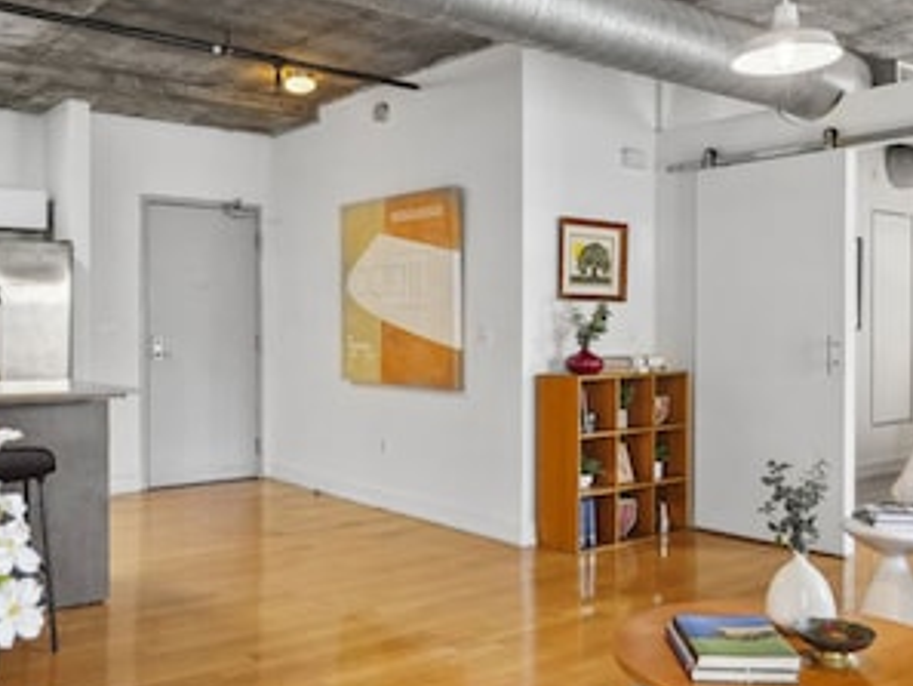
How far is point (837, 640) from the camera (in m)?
2.471
